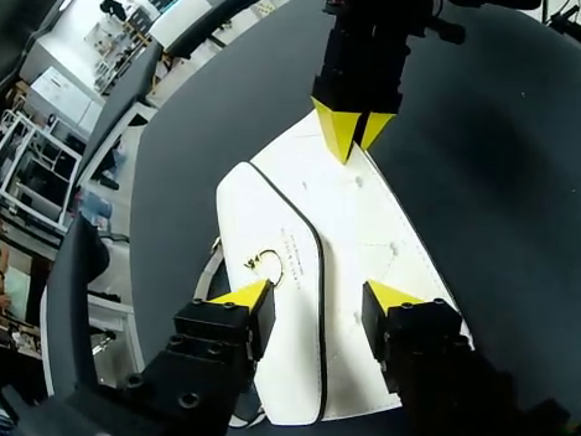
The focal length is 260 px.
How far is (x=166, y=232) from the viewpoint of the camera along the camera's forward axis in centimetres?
35.3

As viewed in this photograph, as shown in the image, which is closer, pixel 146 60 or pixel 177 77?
pixel 146 60

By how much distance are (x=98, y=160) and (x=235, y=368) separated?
1536 mm

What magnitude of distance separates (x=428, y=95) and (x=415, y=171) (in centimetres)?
8.8

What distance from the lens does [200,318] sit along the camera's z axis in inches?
3.34

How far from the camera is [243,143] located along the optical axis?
0.329m

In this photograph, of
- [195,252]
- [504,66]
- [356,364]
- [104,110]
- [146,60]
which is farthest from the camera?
[104,110]

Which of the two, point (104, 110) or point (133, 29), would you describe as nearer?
point (104, 110)

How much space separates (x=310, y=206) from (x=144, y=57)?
6.980 feet

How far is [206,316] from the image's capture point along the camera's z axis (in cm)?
8.7

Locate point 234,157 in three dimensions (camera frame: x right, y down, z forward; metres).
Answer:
(-0.072, -0.076, 0.326)

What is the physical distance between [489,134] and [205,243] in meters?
0.316

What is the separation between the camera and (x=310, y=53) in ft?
1.099

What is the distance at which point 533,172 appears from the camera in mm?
138

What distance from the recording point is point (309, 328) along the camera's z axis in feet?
0.520

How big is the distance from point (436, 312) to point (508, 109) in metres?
0.211

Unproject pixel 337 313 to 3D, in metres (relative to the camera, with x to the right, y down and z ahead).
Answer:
(0.028, 0.060, 0.155)

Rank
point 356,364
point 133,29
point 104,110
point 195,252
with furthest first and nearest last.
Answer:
point 133,29 > point 104,110 > point 195,252 > point 356,364

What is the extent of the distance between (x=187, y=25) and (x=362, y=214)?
1.414 m

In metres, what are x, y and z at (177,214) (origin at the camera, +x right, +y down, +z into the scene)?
(-0.162, -0.001, 0.352)

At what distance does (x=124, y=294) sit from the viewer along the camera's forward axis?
1889mm

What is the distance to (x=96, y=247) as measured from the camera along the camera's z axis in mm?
834

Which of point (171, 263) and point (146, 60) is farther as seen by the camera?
point (146, 60)
